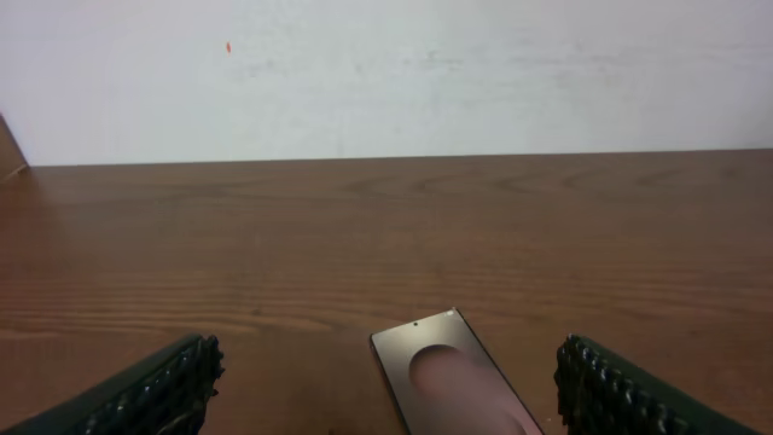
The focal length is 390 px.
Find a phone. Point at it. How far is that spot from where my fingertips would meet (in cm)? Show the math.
Where the fingertips would meet: pixel (386, 356), depth ≈ 9.5 cm
Phone: pixel (454, 398), depth ≈ 25.4 cm
Forward = object depth - fingertip depth = 25.4 - 9.5 = 15.9 cm
Right of the fingertips ≈ 4.3 cm
Down from the fingertips ≈ 8.4 cm
Straight-line distance = sqrt(forward^2 + right^2 + down^2) = sqrt(15.9^2 + 4.3^2 + 8.4^2) = 18.5 cm
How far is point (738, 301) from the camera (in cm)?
33.6
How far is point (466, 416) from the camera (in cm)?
24.4
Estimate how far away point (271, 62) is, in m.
0.534
